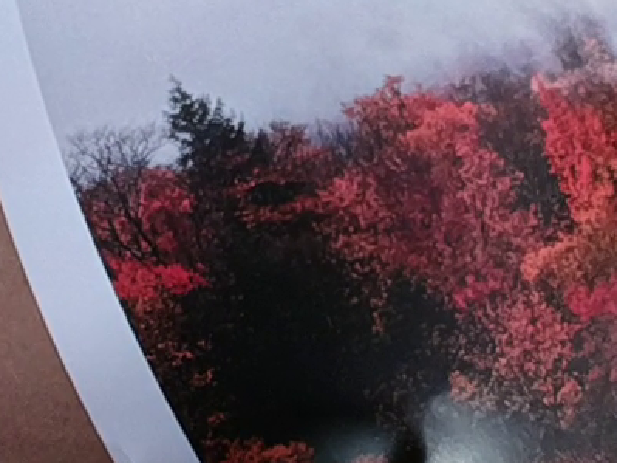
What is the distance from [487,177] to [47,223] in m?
0.112

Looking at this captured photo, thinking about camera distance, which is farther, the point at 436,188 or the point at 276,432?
the point at 436,188

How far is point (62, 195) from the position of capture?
10.8 centimetres

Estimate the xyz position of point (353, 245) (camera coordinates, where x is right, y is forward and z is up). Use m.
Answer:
(0.011, 0.124, -0.003)

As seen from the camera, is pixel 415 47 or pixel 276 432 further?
pixel 415 47

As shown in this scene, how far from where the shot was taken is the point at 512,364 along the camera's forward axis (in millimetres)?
130

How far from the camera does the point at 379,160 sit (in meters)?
0.130

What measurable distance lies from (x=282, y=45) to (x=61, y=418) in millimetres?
103

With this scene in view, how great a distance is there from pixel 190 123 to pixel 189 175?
1.3 cm

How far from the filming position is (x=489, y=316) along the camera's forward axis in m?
0.130

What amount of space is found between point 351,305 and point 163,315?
43 millimetres

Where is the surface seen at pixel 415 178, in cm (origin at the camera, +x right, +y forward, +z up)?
(2.7, 13.2, 1.3)

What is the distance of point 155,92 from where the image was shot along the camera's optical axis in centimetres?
11.8

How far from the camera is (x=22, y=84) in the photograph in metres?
0.110

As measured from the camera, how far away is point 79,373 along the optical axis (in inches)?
4.02

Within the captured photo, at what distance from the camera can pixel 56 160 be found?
0.109m

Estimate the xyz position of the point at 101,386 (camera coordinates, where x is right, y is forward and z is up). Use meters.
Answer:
(-0.044, 0.103, -0.032)

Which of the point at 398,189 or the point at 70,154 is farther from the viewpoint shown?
the point at 398,189

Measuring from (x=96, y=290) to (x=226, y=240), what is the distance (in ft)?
0.101

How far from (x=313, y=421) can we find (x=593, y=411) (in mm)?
87

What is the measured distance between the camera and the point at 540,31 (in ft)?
0.524
